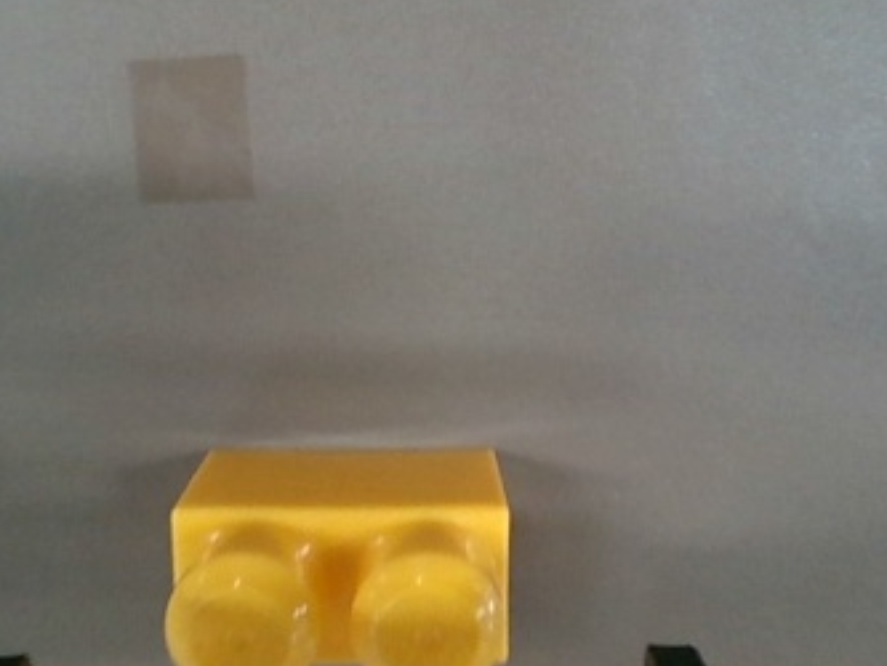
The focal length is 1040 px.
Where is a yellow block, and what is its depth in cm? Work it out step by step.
Pixel: (363, 560)
Opposite edges: (174, 575), (507, 575)
Size in the image = 507 − 174 = 333 px
Actual size ≈ 5.8 cm
Depth = focal length × actual size / size in the image = 1040 × 5.8 / 333 = 18.1 cm
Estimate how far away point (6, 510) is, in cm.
22.2
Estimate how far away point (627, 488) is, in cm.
22.4
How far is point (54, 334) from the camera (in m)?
0.217
